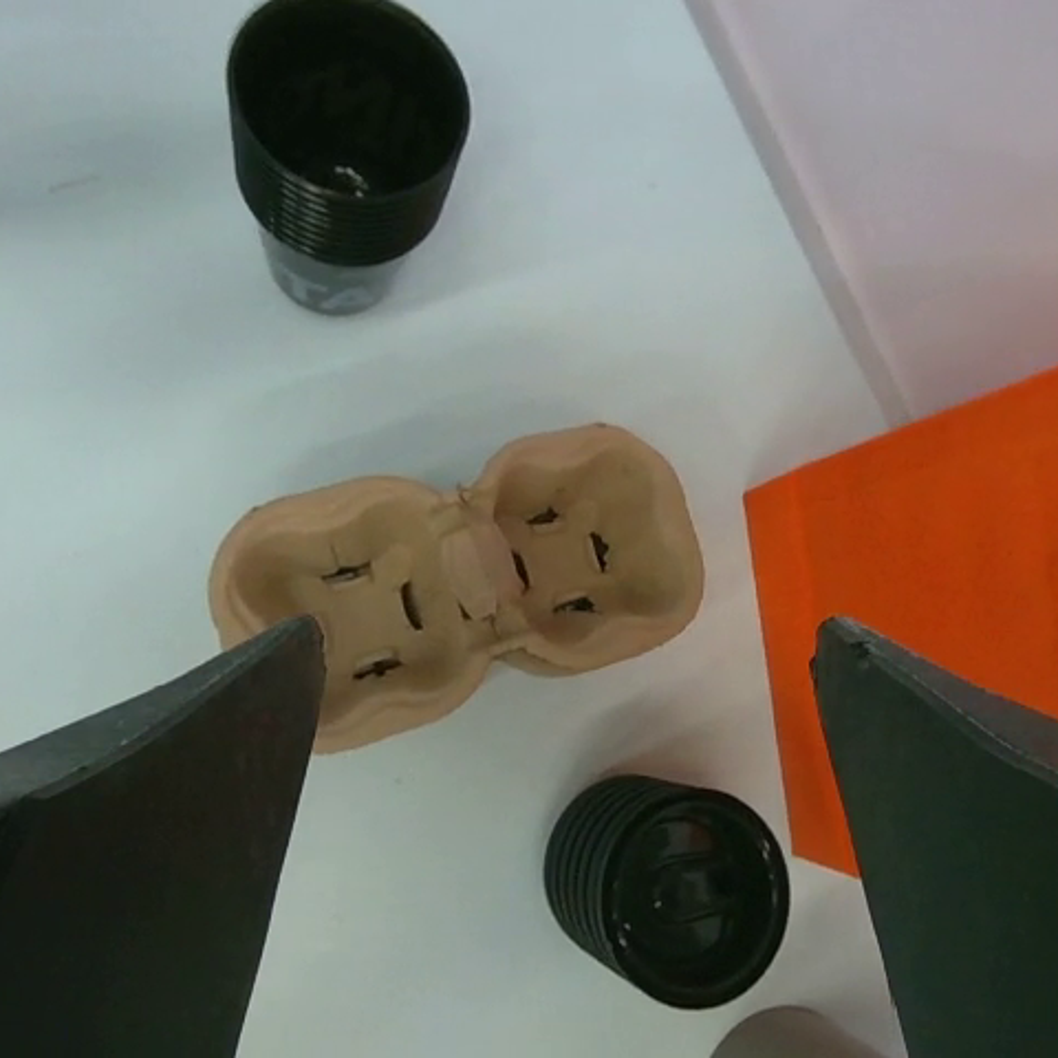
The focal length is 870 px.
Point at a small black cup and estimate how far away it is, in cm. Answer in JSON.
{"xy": [662, 871], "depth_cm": 38.7}
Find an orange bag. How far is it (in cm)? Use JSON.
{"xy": [1010, 534], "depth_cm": 31.6}
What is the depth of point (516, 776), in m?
0.439
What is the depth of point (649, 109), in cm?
53.3
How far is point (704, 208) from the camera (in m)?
0.534
